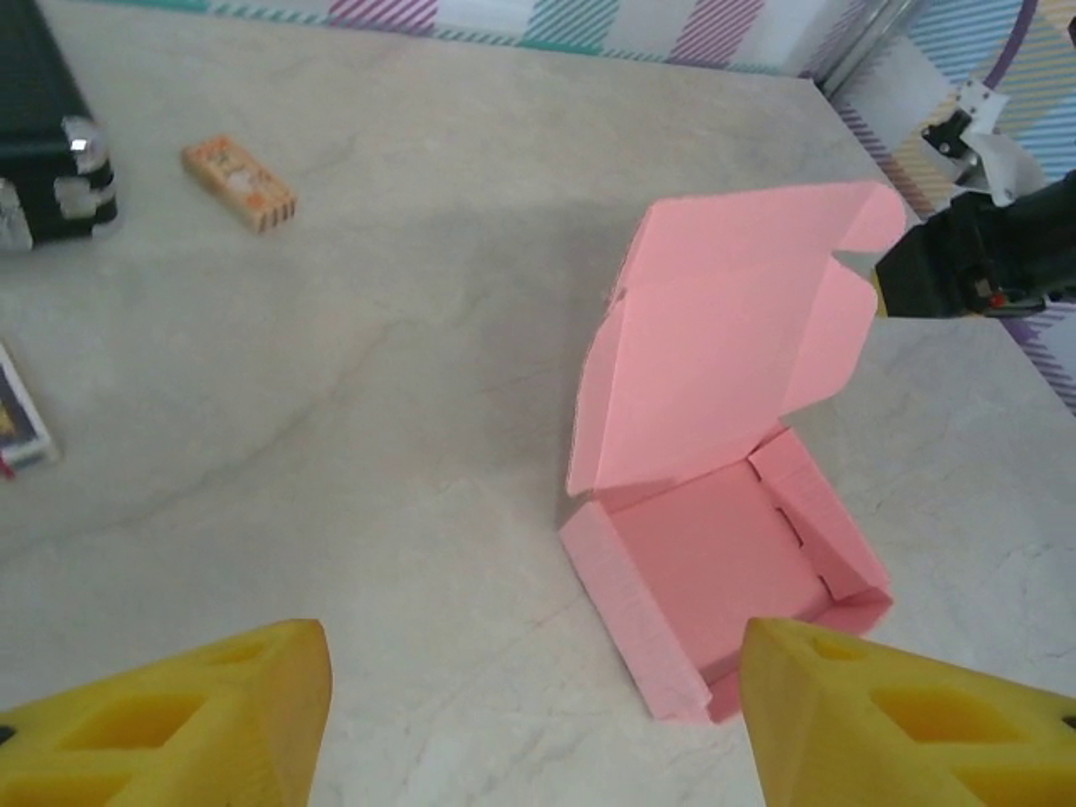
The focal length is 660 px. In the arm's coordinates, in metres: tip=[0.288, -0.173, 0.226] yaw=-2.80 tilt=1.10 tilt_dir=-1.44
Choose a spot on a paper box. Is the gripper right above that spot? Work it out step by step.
Paper box: pixel (723, 505)
Where the gripper would land: (329, 783)
Gap right in the image ≈ 0.203 m
Gap up in the image ≈ 0.148 m
Image right, in the arm's axes = (cos(yaw), sin(yaw)) = (cos(-2.80), sin(-2.80)) = (-0.942, -0.335)
Image up, in the arm's axes = (-sin(yaw), cos(yaw)) = (0.335, -0.942)
Move = gap right × image right + gap up × image up = 0.203 × (-0.942, -0.335) + 0.148 × (0.335, -0.942) = (-0.142, -0.207) m
New position = tip + move = (0.288, -0.173) + (-0.142, -0.207) = (0.146, -0.380) m
Distance to move = √((-0.142)² + (-0.207)²) = 0.251 m
Lined up (within 0.02 m)? 0.251 ≥ 0.02, so no
